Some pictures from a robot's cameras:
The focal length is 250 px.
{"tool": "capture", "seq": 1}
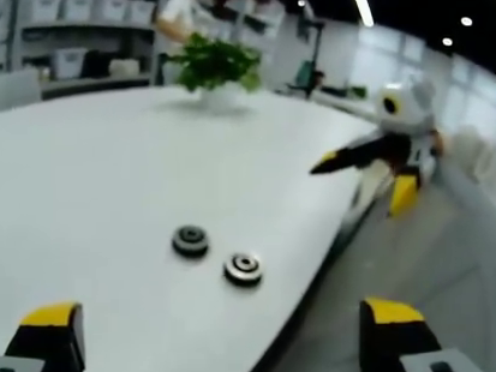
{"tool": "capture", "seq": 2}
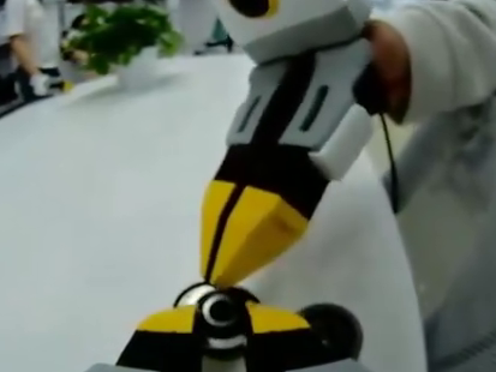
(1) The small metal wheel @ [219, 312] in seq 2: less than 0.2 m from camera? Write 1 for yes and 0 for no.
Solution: 1
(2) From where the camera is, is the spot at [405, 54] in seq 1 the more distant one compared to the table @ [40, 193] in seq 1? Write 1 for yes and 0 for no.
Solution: 1
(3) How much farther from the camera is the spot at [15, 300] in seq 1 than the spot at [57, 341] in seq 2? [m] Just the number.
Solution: 0.049
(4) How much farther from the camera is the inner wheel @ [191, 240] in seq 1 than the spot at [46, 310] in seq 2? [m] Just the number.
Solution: 0.160
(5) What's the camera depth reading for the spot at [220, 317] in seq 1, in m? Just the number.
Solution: 0.218
